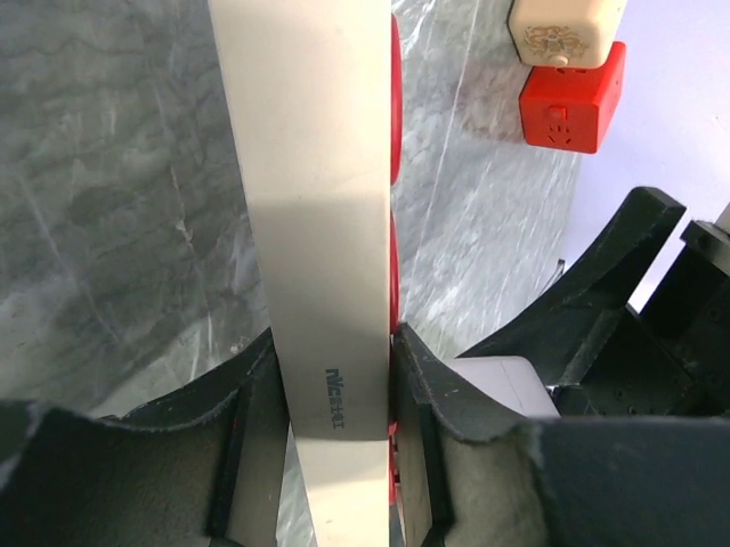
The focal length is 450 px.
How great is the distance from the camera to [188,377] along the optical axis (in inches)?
6.34

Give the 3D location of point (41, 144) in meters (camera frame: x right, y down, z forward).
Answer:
(-0.075, -0.031, 0.103)

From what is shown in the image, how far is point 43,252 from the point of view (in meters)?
0.110

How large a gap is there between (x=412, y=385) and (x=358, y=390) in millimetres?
33

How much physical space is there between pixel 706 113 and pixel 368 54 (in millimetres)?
637

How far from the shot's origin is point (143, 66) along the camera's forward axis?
0.116 meters

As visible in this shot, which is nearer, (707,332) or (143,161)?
(143,161)

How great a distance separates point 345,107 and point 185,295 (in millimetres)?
96

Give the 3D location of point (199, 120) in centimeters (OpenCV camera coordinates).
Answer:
(-5.0, -4.7, 13.4)

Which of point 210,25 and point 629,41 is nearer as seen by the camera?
point 210,25

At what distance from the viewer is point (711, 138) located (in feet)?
1.778

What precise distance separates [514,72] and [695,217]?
43.2 cm

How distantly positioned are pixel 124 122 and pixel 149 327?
62 millimetres

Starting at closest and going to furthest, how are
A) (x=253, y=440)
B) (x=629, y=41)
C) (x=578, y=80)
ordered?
(x=253, y=440)
(x=578, y=80)
(x=629, y=41)

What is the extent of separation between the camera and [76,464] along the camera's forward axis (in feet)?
0.130

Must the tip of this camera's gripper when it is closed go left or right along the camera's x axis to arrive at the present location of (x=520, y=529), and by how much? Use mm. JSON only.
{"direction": "right", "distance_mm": 19}

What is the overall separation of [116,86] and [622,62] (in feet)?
1.149

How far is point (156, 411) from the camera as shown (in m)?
0.072

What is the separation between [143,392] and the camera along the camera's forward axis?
0.147 m

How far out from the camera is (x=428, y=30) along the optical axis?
0.714ft

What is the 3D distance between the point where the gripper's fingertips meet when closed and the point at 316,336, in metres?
0.041

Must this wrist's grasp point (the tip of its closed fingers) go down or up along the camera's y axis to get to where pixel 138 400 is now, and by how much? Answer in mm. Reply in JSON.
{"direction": "down", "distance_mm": 23}

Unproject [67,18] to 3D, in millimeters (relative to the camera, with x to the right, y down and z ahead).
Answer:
(-67, -59, 100)

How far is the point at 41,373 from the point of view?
119 millimetres

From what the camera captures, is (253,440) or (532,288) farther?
(532,288)

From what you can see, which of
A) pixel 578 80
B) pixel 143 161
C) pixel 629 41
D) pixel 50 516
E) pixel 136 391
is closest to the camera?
pixel 50 516

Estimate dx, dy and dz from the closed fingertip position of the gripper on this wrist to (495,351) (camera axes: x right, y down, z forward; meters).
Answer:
(0.063, 0.015, 0.044)
